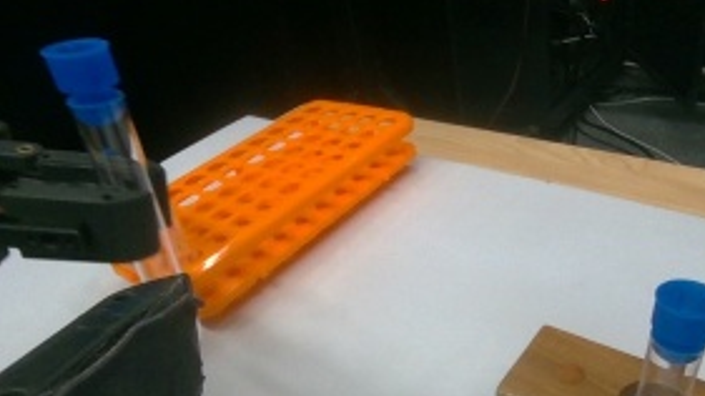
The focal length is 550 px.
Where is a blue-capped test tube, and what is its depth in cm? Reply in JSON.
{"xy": [79, 58], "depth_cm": 14.1}
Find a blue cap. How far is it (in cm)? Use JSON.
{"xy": [688, 307], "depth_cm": 14.0}
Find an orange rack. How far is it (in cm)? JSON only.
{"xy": [267, 196], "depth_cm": 38.9}
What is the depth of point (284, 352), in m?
0.331
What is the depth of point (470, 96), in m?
1.605
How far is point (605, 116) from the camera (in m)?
1.856
